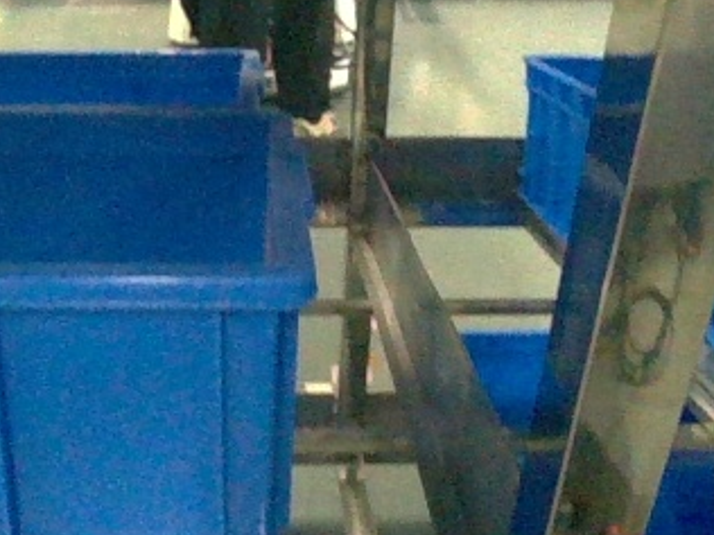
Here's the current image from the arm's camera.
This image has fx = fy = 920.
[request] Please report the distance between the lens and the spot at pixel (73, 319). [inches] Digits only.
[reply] 15.0
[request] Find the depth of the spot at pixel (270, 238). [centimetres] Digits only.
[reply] 41.9
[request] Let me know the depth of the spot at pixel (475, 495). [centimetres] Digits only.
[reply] 56.8
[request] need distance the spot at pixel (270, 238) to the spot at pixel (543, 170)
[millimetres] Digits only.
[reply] 648
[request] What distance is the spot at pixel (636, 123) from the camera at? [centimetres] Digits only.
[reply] 27.2
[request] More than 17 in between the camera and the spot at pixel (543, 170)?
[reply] Yep.
